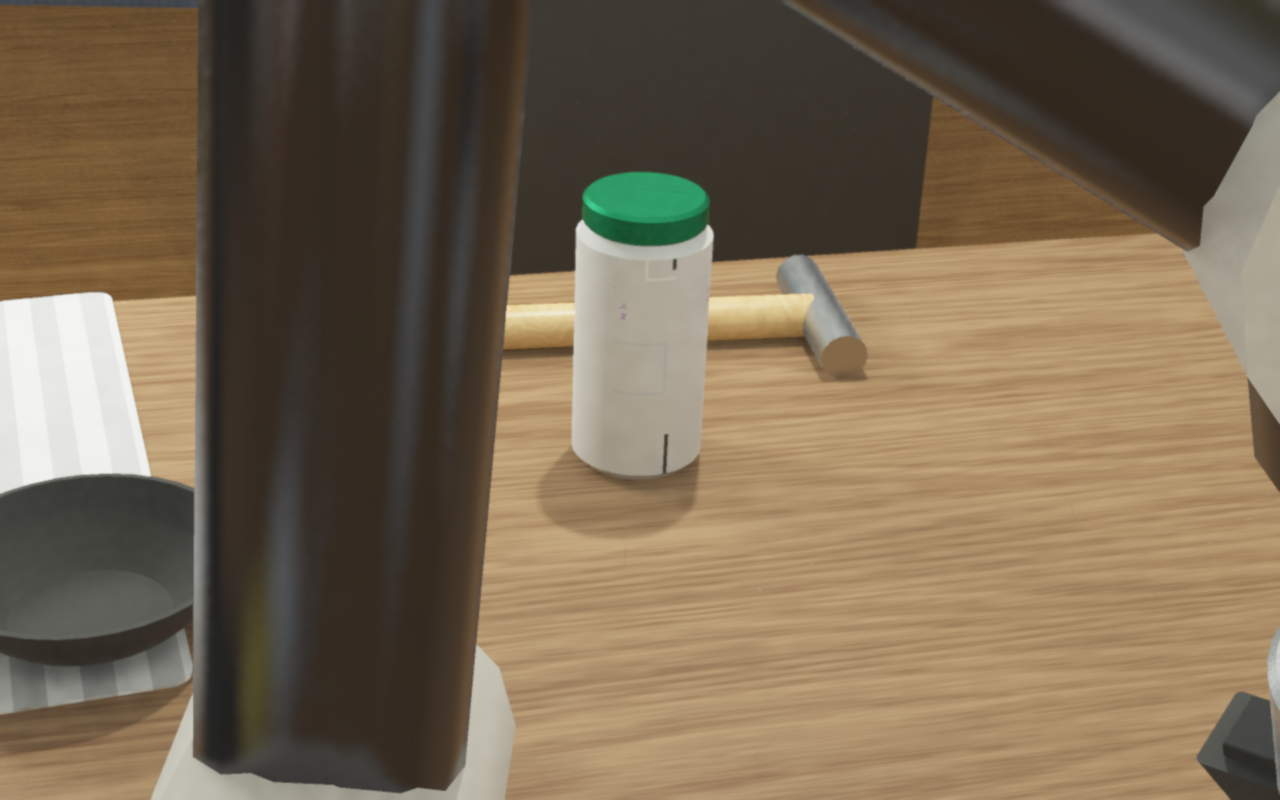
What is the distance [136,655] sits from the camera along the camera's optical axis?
0.839m

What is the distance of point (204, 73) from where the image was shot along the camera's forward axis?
433mm

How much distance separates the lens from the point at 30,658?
0.801 metres

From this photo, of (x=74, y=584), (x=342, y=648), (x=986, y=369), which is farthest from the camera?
(x=986, y=369)

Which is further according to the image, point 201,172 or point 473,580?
point 473,580

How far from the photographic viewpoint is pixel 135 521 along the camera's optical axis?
2.939 ft

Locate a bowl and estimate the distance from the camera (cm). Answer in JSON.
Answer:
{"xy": [94, 567], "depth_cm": 88.8}

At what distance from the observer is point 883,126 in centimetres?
225.3

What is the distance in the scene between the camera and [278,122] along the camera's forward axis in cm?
42.1

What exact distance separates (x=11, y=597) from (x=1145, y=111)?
631 mm

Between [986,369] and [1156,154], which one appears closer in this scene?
[1156,154]

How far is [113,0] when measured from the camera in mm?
3731

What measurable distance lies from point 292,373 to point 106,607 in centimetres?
45.4

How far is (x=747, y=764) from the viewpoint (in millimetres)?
791

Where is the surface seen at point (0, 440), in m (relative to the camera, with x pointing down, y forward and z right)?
(0.021, 0.996, -0.325)

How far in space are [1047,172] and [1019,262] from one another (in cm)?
196.6

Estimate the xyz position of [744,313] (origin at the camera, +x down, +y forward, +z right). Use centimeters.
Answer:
(-4.9, 111.6, 6.0)

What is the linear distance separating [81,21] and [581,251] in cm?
295.9
